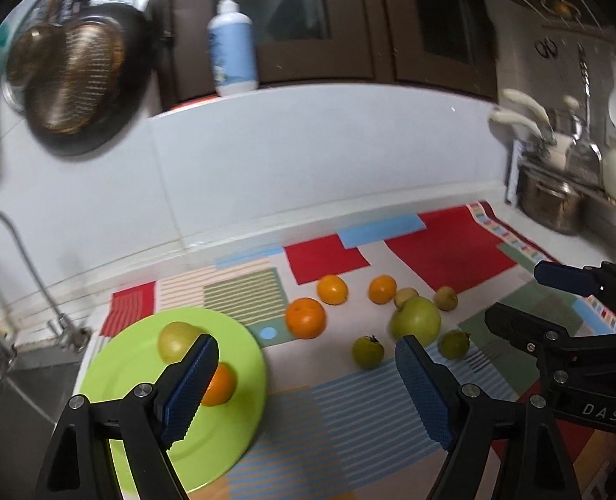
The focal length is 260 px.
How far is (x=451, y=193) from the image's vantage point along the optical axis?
0.459m

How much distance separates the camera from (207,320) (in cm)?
26.7

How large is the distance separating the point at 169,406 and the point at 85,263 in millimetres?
418

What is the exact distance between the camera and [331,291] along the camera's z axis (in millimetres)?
285

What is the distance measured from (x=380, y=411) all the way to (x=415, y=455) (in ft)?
0.163

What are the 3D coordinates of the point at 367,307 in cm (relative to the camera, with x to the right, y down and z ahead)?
(6.8, 6.5, 28.6)

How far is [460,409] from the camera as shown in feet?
0.195

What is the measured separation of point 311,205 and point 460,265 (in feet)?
0.799

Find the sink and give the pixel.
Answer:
(17, 387)

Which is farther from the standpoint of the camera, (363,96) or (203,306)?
(363,96)

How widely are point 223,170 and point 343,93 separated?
207mm

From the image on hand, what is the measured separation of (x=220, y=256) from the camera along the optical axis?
0.380 meters

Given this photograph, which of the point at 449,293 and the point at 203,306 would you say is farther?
the point at 203,306

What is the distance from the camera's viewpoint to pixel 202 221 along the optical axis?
36.2 cm

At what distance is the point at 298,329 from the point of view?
0.797ft

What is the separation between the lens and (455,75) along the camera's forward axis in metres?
0.417

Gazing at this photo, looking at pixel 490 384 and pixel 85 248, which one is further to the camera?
pixel 85 248

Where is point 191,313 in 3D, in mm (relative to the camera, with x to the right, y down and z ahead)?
(-137, 73, 277)
